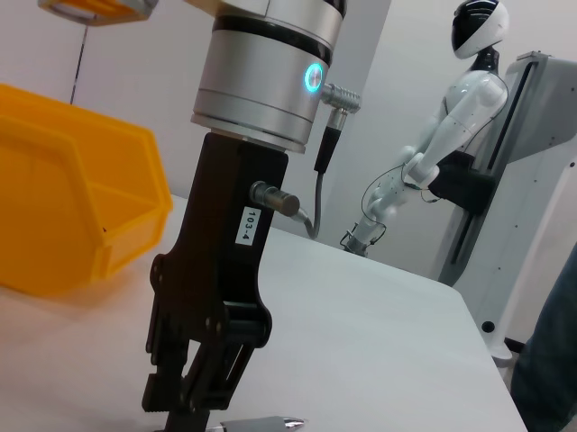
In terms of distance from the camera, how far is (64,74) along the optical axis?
76.9cm

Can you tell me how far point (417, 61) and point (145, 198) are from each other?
2065mm

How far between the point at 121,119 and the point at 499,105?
1289mm

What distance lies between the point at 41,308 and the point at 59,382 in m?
0.087

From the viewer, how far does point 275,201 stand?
232 mm

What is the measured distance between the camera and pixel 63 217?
1.195 feet

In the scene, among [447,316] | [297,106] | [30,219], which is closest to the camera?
[297,106]

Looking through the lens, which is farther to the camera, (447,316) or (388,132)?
(388,132)

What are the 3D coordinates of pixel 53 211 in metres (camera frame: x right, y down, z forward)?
(-0.151, -0.004, 0.365)

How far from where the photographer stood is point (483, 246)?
76.25 inches

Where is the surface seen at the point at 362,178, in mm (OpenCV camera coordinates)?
(362, -178, 2469)

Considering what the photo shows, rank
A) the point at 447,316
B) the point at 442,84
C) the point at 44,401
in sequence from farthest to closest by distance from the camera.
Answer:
1. the point at 442,84
2. the point at 447,316
3. the point at 44,401

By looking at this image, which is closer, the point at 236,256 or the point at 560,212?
the point at 236,256

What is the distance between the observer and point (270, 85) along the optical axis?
233mm

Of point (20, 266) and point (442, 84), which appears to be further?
point (442, 84)

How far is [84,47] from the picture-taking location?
0.786m

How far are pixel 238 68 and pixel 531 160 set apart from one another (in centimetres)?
182.9

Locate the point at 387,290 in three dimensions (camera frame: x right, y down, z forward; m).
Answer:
(0.122, 0.084, 0.642)

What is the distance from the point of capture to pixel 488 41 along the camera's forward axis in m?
1.906

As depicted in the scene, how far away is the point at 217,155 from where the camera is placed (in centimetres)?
24.4

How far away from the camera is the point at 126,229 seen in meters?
0.399

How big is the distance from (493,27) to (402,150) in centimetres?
50.8

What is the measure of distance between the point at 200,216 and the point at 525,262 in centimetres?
190.3
